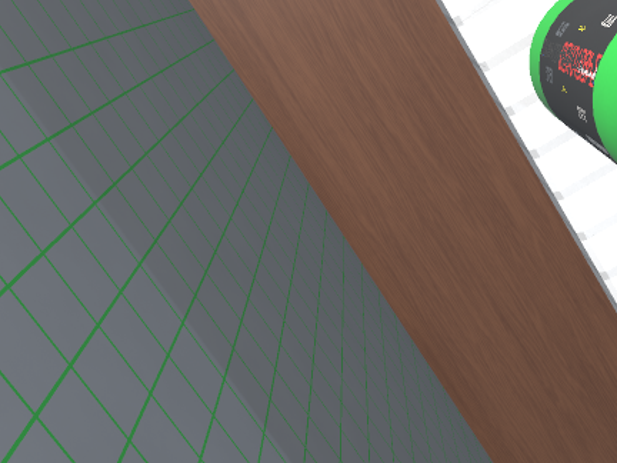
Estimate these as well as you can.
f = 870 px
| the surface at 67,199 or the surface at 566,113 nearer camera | surface at 566,113 |
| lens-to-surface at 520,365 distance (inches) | 45.1 |
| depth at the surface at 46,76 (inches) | 20.2 |
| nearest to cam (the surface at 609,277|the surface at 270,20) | surface at 609,277 |
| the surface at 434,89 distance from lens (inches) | 41.0 |
